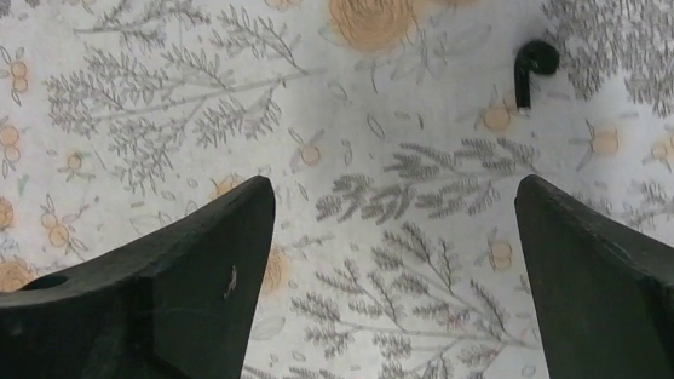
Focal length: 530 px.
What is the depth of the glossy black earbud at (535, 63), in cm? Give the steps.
Physical size ≈ 2.4 cm
Edge pixels: (516, 90), (549, 45)
Size in pixels = sqrt((549 - 516)^2 + (90 - 45)^2) = 56 px
Depth = focal length * physical size / size in pixels = 530 * 2.4 / 56 = 22.7 cm
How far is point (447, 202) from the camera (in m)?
0.242
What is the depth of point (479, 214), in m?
0.240
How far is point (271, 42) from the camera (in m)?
0.252
